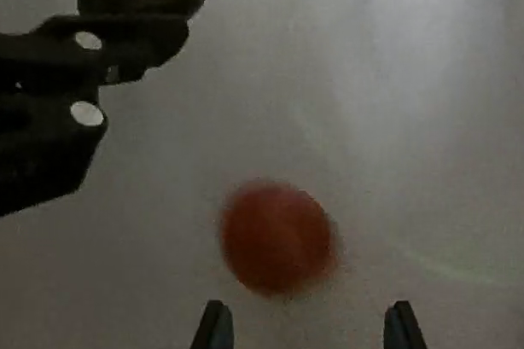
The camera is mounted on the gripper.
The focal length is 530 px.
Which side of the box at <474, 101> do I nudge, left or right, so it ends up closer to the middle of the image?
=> right
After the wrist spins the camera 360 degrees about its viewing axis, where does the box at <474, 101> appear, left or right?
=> right
